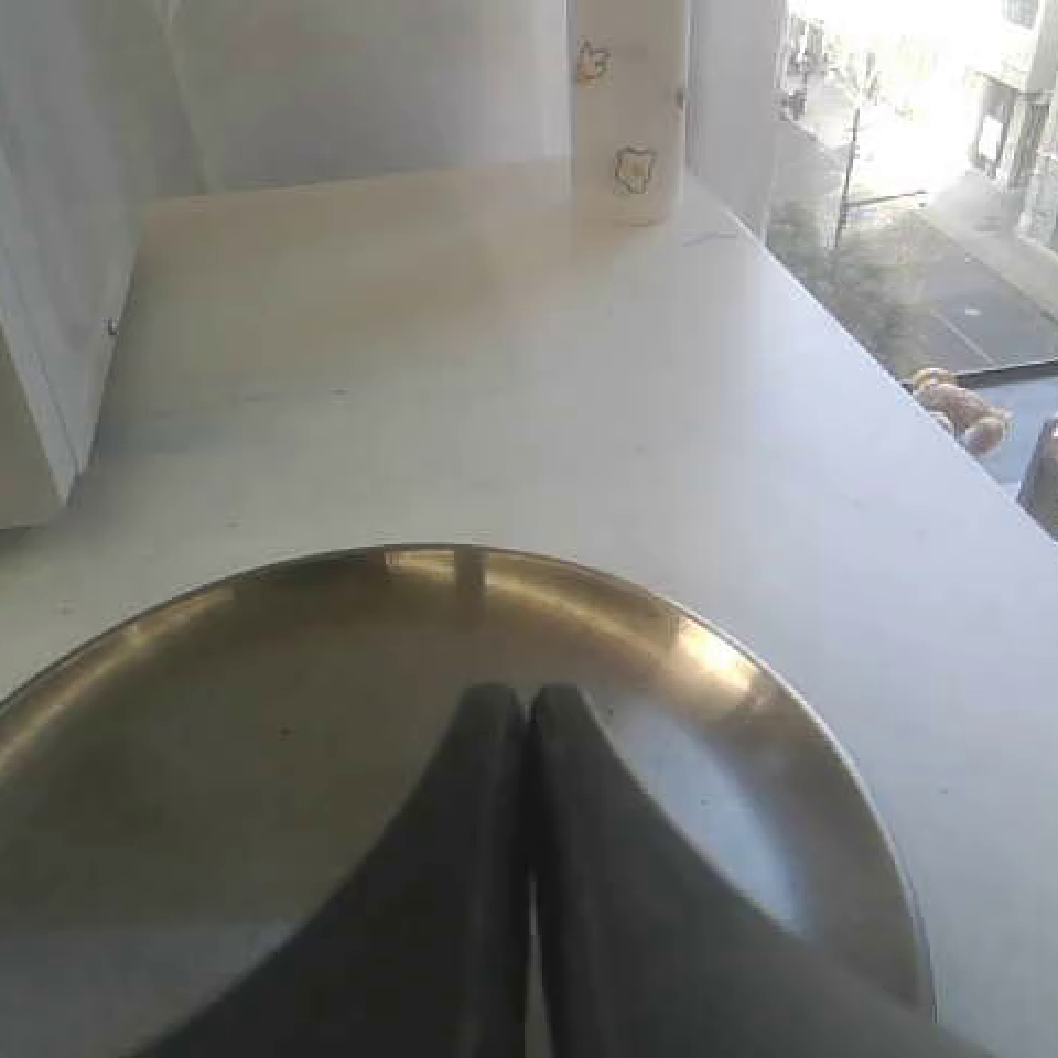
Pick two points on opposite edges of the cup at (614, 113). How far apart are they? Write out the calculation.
True span: about 6.4 cm
Edge pixels: (571, 113), (684, 113)
Apparent span = 684 - 571 = 113 px
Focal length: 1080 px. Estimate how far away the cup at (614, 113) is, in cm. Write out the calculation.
Distance = focal length * true span / apparent span = 1080 * 6.4 / 113 = 61.2 cm
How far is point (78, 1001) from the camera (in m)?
0.259
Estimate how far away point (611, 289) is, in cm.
58.8
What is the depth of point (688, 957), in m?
0.070
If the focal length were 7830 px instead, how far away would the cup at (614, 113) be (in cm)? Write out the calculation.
Distance = focal length * true span / apparent span = 7830 * 6.4 / 113 = 443.5 cm
